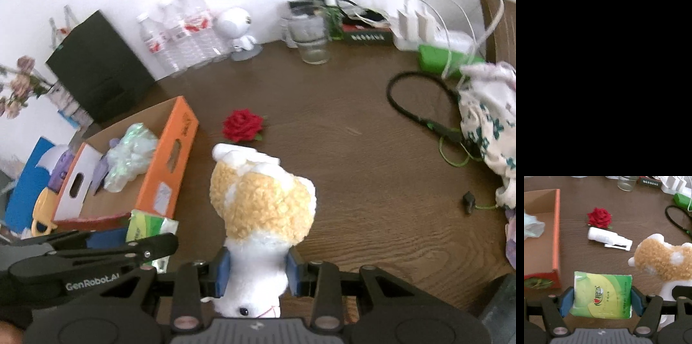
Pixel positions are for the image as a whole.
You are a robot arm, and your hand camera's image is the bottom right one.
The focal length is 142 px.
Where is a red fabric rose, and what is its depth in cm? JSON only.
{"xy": [600, 217], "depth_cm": 32.5}
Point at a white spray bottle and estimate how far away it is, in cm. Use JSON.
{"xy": [609, 239], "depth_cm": 30.6}
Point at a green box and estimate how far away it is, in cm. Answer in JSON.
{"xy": [687, 200], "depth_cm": 47.3}
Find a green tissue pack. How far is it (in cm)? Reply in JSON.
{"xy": [602, 295], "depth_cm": 13.8}
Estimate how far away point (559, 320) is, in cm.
6.8
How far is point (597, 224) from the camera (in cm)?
33.2
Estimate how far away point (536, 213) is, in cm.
34.6
